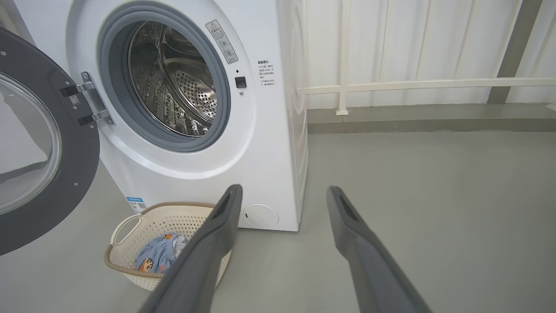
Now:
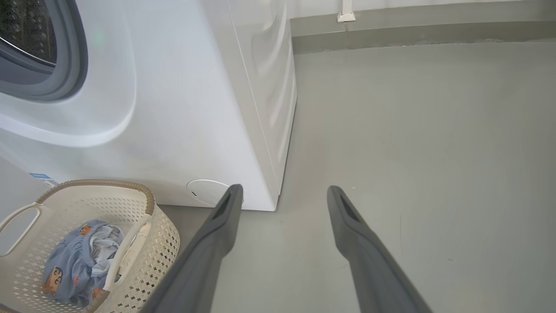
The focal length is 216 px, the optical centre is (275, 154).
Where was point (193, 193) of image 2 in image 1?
[246, 215]
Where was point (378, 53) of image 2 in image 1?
[365, 137]
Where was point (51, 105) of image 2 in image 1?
[184, 153]
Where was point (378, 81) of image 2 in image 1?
[365, 156]
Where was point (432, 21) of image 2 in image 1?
[402, 118]
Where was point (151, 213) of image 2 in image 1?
hidden
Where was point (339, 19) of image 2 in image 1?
[337, 113]
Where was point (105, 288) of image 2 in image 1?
hidden
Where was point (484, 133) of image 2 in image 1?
[435, 191]
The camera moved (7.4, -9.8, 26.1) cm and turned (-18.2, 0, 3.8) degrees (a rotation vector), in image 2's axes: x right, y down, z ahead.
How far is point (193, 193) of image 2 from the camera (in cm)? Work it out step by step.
Same point in image 1: (246, 215)
Lens distortion: small
Corrected for the turn = (246, 215) rotated by (18.2, 0, -3.8) degrees = (249, 147)
Disparity in x = 249 - 193 = 56 px
Pixels from centre = 249 - 275 = -26 px
Depth = (focal length · move right - pixels from centre · move ahead) / disparity = (216 · 7.4 - (-26) · 26.1) / 56 = (1598.4 - (-678.6)) / 56 = 2277 / 56 = 40.7 cm
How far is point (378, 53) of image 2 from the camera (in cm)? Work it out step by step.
Same point in image 1: (365, 137)
Lens distortion: small
Corrected for the turn = (365, 137) rotated by (18.2, 0, -3.8) degrees = (369, 57)
Disparity in x = 369 - 378 = -9 px, too small to triangulate
Depth ≈ 82.1 cm
